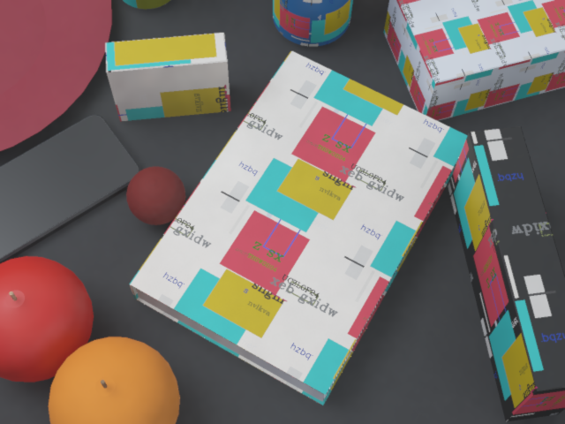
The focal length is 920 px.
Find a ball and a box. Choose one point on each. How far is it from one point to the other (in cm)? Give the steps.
Ball: at (155, 195), depth ≈ 64.9 cm
Box: at (169, 76), depth ≈ 67.4 cm
Offset in the image plane ≈ 8.8 cm
Depth offset = 67.4 - 64.9 = 2.5 cm
Straight-line distance = sqrt(offset in the image plane^2 + depth offset^2) = sqrt(8.8^2 + 2.5^2) = 9.1 cm
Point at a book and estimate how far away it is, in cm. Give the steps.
Location: (301, 224)
Opposite edges: (224, 348), (369, 88)
Apparent size = sqrt((369 - 224)^2 + (348 - 88)^2) = 298 px
True size ≈ 22.7 cm
Distance from the camera = focal length * true size / apparent size = 920 * 22.7 / 298 = 70.1 cm
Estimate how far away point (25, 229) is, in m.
0.67
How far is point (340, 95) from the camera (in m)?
0.70
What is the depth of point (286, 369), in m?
0.61
